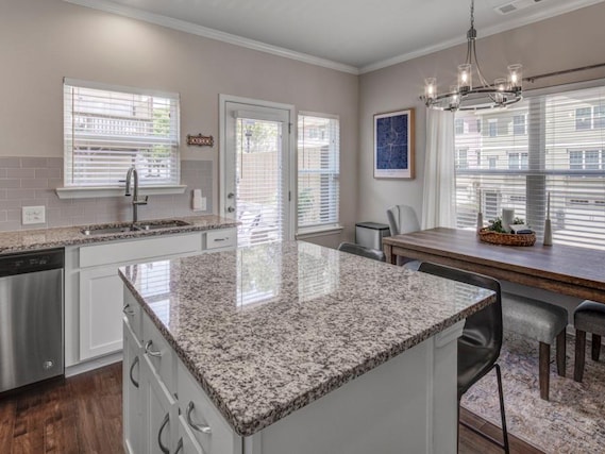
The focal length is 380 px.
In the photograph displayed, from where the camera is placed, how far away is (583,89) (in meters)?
3.06

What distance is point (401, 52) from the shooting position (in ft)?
14.0

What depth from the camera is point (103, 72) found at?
306 centimetres

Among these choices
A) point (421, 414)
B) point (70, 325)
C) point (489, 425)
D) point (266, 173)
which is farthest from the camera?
point (266, 173)

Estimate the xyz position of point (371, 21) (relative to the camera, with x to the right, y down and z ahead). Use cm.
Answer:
(63, -186, 345)

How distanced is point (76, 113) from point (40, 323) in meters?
1.59

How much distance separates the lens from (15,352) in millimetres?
2306

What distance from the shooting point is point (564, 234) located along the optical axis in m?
3.28

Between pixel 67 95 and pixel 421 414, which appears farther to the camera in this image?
pixel 67 95

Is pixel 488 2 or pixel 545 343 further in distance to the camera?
pixel 488 2

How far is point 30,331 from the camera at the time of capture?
7.72 feet

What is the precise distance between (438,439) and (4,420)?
91.0 inches

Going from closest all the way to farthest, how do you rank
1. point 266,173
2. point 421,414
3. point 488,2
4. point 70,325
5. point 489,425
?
1. point 421,414
2. point 489,425
3. point 70,325
4. point 488,2
5. point 266,173

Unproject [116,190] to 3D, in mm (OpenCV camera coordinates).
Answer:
(-1530, -297, 3148)

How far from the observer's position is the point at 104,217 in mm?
3143

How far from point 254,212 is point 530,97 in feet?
9.18

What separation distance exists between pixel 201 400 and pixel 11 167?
108 inches

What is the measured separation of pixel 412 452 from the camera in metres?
1.08

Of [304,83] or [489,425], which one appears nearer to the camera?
[489,425]

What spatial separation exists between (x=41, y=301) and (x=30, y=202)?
2.81 feet

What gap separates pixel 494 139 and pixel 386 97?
146cm

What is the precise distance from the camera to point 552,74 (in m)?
3.21

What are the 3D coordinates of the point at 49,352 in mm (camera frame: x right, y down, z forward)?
(-1603, 795, 2430)
